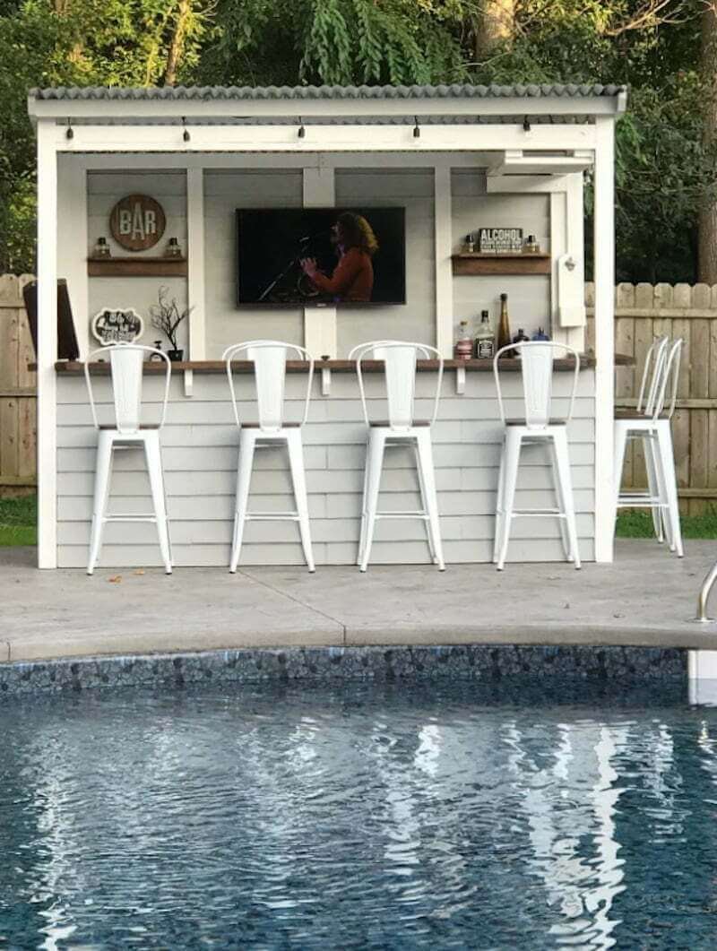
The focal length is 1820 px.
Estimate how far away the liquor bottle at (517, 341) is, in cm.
1071.9
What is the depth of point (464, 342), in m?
10.469
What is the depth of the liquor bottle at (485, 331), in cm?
1068.0
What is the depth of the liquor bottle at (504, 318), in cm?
1074.2
